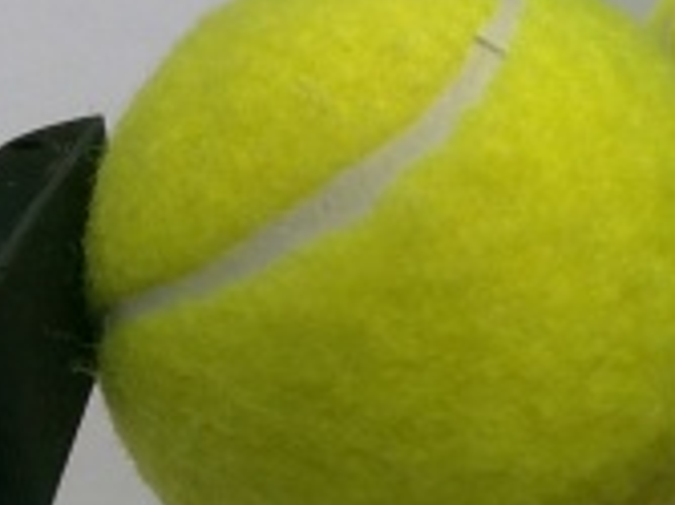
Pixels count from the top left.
Measured from the camera, pixel (499, 284) is 0.07 meters away.
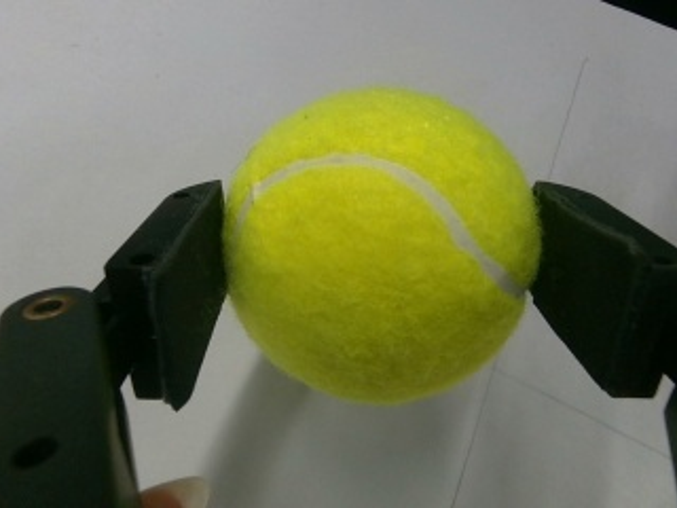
Measured from the camera, pixel (568, 403) is 0.16 meters away.
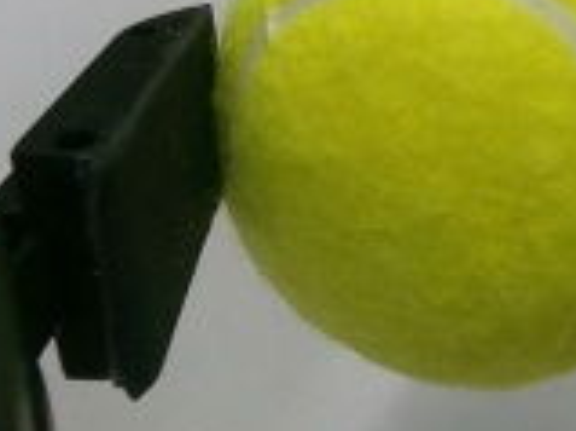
Measured from the camera, pixel (70, 12) is 0.29 meters away.
